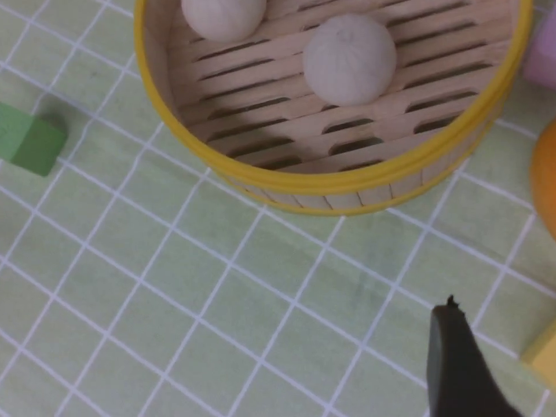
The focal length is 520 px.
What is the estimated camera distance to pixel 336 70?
291 millimetres

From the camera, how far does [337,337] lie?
315 mm

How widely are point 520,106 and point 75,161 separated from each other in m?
0.309

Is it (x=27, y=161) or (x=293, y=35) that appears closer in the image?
(x=293, y=35)

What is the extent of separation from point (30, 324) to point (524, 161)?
1.124 ft

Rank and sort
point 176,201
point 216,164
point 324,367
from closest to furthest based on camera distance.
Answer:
1. point 216,164
2. point 324,367
3. point 176,201

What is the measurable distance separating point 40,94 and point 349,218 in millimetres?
258

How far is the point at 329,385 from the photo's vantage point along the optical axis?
0.310 meters

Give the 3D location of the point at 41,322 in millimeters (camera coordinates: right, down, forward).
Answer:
(-161, 79, 372)

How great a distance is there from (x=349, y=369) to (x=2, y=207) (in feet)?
0.920

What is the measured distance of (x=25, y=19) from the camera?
438mm

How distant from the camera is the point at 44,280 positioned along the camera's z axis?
0.379 metres

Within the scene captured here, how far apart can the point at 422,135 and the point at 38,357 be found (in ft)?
0.955

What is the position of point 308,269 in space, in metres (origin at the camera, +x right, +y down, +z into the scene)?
(0.020, 0.038, 0.330)

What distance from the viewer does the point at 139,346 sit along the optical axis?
0.348 m

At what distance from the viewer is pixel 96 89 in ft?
1.325

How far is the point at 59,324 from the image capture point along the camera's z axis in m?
0.368

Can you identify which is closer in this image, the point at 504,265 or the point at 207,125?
the point at 504,265

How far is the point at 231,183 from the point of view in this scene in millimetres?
332

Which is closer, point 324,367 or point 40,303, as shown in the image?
point 324,367

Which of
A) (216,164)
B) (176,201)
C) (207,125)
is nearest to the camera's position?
(216,164)

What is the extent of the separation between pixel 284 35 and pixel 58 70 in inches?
7.33

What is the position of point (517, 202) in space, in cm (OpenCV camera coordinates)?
(14.3, -0.4, 30.7)
